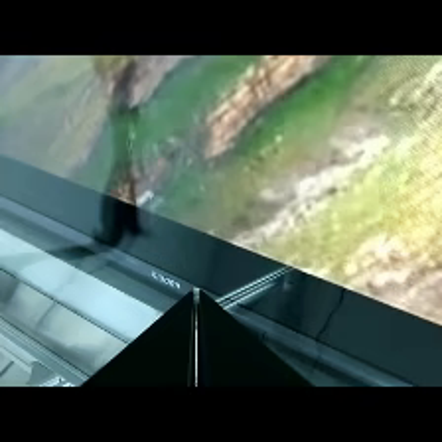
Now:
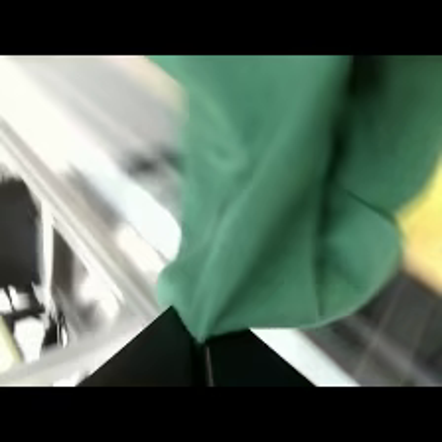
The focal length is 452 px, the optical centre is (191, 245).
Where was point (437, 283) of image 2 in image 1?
[316, 274]
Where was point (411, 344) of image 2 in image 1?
[306, 328]
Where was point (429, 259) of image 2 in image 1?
[308, 257]
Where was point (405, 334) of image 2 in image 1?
[300, 322]
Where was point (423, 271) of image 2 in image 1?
[306, 267]
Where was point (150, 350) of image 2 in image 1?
on the gripper
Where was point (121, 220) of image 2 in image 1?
[22, 284]
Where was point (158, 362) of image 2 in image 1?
on the gripper
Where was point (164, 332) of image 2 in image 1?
on the gripper
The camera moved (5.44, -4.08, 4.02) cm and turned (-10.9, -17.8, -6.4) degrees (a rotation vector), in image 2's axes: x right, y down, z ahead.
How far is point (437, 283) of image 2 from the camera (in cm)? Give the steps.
Same point in image 1: (316, 274)
Lens distortion: small
With the camera's turn undone = (316, 274) rotated by (10.9, 17.8, 6.4) degrees = (488, 210)
Parallax in y = 210 - 283 = -73 px
Pixels from centre = 210 - 245 = -35 px
Depth = (focal length * move down - pixels from centre * move ahead) / parallax = (452 * (-4.08) - (-35) * 4.02) / (-73) = (-1844.16 - (-140.7)) / (-73) = -1703.46 / (-73) = 23.3 cm
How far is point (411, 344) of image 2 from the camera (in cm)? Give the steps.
Same point in image 1: (306, 328)
Lens distortion: small
With the camera's turn undone = (306, 328) rotated by (10.9, 17.8, 6.4) degrees = (463, 268)
Parallax in y = 268 - 344 = -76 px
Pixels from centre = 268 - 245 = 23 px
Depth = (focal length * move down - pixels from centre * move ahead) / parallax = (452 * (-4.08) - 23 * 4.02) / (-76) = (-1844.16 - 92.46) / (-76) = -1936.62 / (-76) = 25.5 cm
